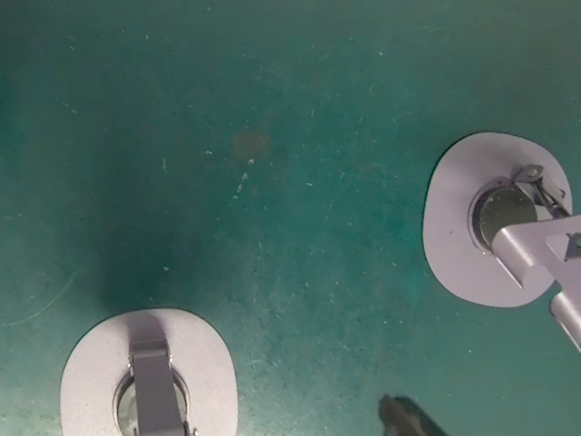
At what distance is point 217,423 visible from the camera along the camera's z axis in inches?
9.59

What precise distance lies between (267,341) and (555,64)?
0.204m

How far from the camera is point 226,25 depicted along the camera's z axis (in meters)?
0.229

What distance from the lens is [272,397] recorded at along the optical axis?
0.253 m

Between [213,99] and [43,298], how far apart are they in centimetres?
11.7

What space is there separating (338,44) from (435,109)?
0.197 ft

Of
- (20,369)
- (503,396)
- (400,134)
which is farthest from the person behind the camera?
(503,396)

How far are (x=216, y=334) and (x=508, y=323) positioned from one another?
0.153m

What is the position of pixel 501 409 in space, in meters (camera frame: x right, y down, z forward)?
(0.103, 0.089, 0.294)

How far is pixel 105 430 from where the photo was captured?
22.6cm

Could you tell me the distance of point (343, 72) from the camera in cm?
25.0

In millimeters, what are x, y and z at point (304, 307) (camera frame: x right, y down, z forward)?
(4, 40, 254)

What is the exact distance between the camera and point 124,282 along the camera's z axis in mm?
224

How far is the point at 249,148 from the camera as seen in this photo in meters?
0.238

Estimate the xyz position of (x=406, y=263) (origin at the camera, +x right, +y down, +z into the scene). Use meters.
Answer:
(0.055, 0.020, 0.270)

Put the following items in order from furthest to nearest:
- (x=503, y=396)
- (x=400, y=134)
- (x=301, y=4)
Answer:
(x=503, y=396), (x=400, y=134), (x=301, y=4)

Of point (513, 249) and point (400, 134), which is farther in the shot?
point (400, 134)

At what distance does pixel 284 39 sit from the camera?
0.239 meters

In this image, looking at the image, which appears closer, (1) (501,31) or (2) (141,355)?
(2) (141,355)

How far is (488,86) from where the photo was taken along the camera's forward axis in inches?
10.92

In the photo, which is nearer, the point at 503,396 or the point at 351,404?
the point at 351,404

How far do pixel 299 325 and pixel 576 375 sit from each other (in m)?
0.154

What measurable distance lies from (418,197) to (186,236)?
12.0 centimetres
